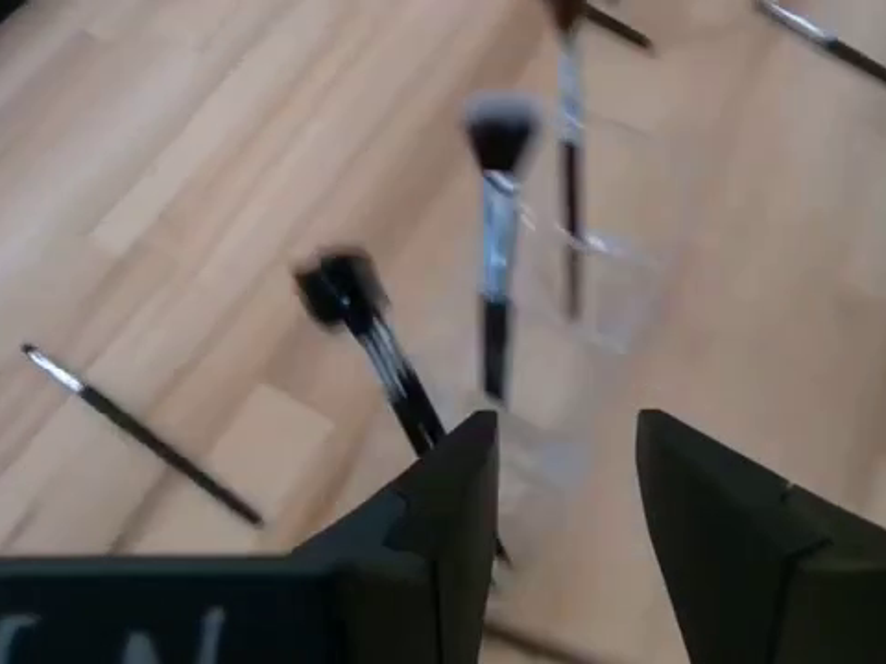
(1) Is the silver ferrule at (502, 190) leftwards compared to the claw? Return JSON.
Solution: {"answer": true}
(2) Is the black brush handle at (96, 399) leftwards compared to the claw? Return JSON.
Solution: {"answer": true}
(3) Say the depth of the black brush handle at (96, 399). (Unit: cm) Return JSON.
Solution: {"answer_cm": 26.6}
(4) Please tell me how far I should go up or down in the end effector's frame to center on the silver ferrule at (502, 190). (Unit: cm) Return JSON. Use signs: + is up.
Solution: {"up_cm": 3.2}
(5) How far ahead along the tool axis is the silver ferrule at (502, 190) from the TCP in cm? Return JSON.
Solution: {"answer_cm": 12.0}
